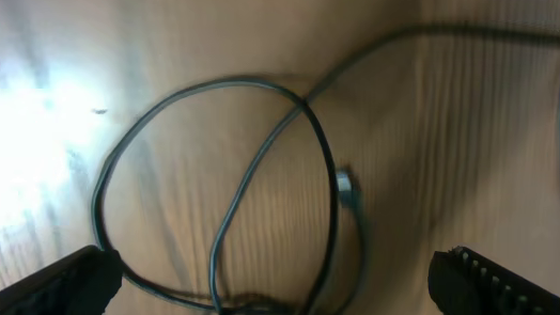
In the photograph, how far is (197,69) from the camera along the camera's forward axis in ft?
0.711

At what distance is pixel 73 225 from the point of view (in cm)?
22.6

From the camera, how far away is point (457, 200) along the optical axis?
297mm

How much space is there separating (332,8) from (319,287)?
215mm

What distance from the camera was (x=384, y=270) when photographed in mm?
300

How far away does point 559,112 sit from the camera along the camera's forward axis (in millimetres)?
298

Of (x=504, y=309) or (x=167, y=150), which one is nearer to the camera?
(x=504, y=309)

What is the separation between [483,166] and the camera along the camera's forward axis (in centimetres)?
29.3

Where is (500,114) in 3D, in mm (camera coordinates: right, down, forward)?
(181, -35, 283)

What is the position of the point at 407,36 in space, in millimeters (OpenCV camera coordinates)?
(91, -86, 245)

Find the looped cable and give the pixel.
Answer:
(306,111)

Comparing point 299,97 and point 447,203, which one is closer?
point 299,97

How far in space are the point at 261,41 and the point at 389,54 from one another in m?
0.093

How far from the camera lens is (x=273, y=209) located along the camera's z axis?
25.7 cm

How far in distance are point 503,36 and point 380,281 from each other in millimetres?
221

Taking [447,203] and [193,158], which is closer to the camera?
[193,158]

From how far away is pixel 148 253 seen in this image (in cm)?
24.4

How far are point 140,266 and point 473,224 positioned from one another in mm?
278
